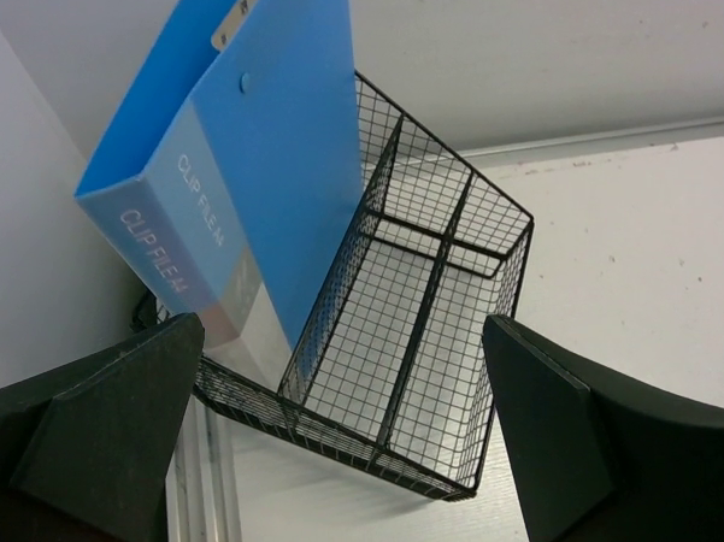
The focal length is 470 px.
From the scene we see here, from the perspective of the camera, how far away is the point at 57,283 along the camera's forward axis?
1.378 ft

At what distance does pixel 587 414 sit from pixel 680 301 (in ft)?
1.865

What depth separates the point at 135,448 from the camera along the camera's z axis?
10.7cm

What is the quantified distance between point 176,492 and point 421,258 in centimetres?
34.5

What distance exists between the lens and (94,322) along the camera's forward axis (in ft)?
1.575

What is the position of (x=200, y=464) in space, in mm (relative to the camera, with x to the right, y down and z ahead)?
(-150, 180, 435)

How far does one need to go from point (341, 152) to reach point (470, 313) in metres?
0.241

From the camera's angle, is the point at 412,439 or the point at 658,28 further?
the point at 658,28

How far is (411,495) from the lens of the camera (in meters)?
0.430

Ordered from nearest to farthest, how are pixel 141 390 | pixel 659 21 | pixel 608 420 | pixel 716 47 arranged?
pixel 608 420
pixel 141 390
pixel 659 21
pixel 716 47

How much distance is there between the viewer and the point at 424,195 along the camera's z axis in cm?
59.2

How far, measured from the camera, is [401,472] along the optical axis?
0.374 m

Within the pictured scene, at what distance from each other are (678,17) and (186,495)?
2.501ft

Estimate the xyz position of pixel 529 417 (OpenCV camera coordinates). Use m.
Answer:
(0.040, 0.035, 0.111)

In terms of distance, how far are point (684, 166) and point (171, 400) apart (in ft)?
2.447

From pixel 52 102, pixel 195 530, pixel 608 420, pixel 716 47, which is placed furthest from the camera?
pixel 716 47

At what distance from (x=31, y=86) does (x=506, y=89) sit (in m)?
0.529

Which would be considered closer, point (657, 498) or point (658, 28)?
point (657, 498)

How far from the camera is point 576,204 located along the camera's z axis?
60.3cm

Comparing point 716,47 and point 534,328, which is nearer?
point 534,328

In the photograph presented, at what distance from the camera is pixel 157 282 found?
186 millimetres

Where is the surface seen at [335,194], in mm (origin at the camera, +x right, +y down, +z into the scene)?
(-22, -63, 388)

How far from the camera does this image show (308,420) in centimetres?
31.0
